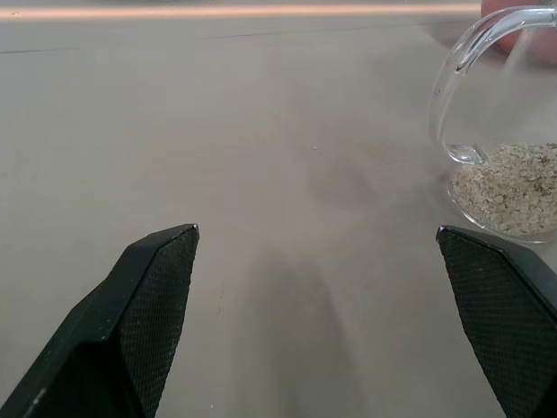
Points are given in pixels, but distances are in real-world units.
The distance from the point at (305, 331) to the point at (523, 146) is 171 millimetres.
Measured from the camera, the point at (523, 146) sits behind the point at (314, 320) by 73 millimetres.
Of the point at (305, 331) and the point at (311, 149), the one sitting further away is the point at (311, 149).
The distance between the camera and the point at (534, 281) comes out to 65 millimetres.
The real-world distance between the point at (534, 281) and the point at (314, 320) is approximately 77 millimetres.
